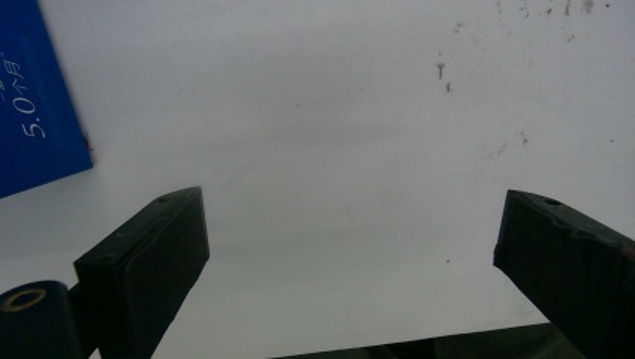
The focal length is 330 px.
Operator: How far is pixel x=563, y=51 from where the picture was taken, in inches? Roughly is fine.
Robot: 6 inches
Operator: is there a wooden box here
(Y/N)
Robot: N
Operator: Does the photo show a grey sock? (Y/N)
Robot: N
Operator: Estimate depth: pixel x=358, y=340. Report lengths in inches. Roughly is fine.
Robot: 8 inches
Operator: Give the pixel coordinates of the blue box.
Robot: x=33, y=97
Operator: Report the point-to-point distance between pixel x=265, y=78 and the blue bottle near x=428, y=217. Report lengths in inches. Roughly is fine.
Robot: This image doesn't seem to have a blue bottle in it.
